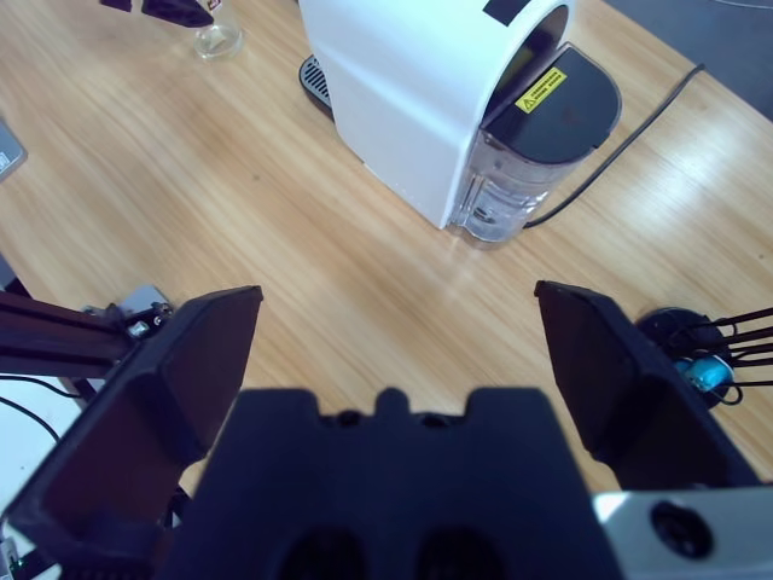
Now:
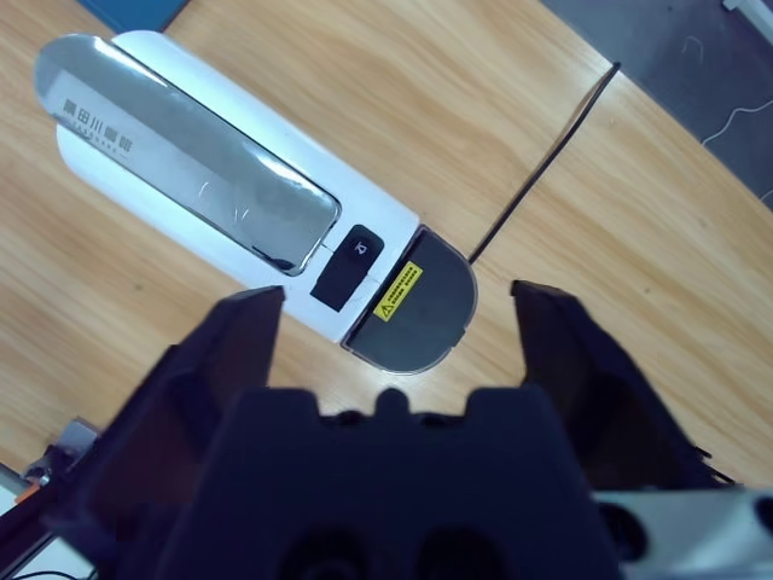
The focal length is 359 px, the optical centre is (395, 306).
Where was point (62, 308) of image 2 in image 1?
[181, 186]
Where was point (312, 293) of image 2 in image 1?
[486, 9]
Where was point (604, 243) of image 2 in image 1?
[709, 202]
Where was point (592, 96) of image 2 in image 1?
[680, 83]
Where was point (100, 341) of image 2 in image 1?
[205, 218]
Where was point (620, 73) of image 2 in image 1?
[704, 72]
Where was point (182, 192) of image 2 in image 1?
out of view
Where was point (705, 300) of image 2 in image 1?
out of view
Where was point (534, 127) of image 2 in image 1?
[631, 99]
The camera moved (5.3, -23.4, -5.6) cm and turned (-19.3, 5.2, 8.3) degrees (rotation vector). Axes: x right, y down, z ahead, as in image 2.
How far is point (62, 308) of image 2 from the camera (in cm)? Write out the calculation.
Same point in image 1: (181, 186)
Lens distortion: small
With the camera's turn undone = (181, 186) rotated by (19.3, -5.2, -8.3) degrees = (57, 60)
Parallax in y = 60 - 308 = -248 px
Pixels from centre = 60 - 306 = -246 px
Depth = (focal length · move down - pixels from centre · move ahead) / parallax = (359 · (-23.4) - (-246) · (-5.6)) / (-248) = (-8400.6 - 1377.6) / (-248) = -9778.2 / (-248) = 39.4 cm
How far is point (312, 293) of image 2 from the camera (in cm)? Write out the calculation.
Same point in image 1: (486, 9)
Lens distortion: small
With the camera's turn undone = (486, 9) rotated by (19.3, -5.2, -8.3) degrees = (412, -294)
Parallax in y = -294 - 293 = -587 px
Pixels from centre = -294 - 306 = -600 px
Depth = (focal length · move down - pixels from centre · move ahead) / parallax = (359 · (-23.4) - (-600) · (-5.6)) / (-587) = (-8400.6 - 3360) / (-587) = -11760.6 / (-587) = 20.0 cm
